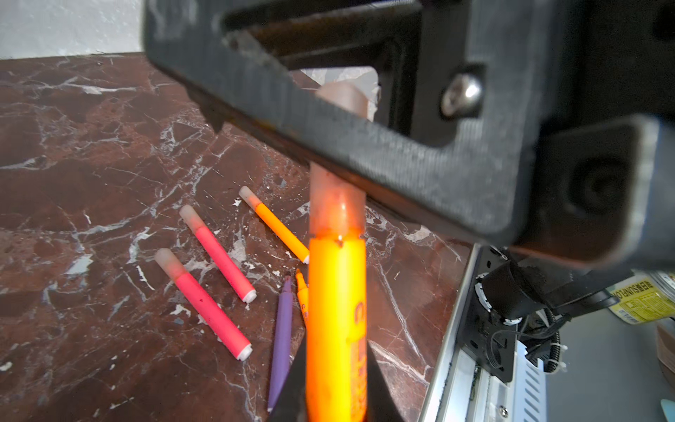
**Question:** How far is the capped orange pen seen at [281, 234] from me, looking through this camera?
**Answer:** 12in.

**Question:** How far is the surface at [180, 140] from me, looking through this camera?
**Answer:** 14in.

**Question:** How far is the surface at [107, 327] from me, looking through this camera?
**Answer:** 8in.

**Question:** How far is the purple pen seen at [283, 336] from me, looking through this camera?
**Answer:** 9in.

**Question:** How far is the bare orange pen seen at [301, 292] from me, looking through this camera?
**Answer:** 10in.

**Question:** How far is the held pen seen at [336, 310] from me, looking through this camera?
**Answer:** 2in.

